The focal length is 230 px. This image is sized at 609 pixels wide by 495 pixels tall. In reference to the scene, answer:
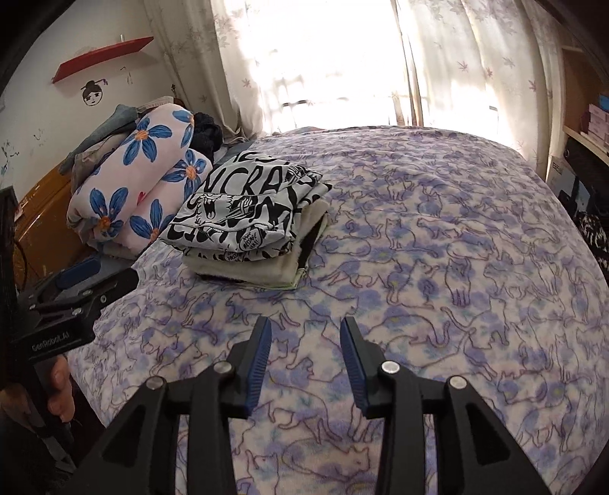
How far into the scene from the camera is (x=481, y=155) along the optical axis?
646 millimetres

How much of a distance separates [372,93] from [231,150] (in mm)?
889

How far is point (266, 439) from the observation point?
0.244 m

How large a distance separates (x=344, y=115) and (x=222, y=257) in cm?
116.7

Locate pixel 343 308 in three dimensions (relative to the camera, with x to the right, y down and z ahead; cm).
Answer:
(6.5, 7.9, 38.7)

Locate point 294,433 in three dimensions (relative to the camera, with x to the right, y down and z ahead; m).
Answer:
(-0.015, 0.226, 0.248)

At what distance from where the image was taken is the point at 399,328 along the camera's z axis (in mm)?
337

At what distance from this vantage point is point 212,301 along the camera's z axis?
1.503ft

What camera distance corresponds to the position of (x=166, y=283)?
1.758 ft

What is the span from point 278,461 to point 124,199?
2.634 feet

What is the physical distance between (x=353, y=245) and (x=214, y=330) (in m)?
0.329

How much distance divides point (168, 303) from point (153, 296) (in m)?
0.072

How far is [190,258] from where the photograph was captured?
47.6 centimetres

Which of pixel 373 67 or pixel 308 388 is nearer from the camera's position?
pixel 308 388

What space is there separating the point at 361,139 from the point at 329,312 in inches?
34.43

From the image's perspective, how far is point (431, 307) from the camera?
1.134 ft

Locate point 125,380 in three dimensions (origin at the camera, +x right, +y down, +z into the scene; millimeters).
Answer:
(-369, 243, 324)

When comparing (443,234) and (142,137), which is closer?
(443,234)

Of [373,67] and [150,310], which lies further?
[373,67]

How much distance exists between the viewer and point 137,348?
387mm

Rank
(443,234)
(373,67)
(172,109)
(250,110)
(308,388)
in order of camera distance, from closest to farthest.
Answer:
1. (308,388)
2. (443,234)
3. (172,109)
4. (373,67)
5. (250,110)

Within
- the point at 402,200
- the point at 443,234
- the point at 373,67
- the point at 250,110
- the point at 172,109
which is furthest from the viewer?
the point at 250,110

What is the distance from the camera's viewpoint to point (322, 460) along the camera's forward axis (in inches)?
8.38
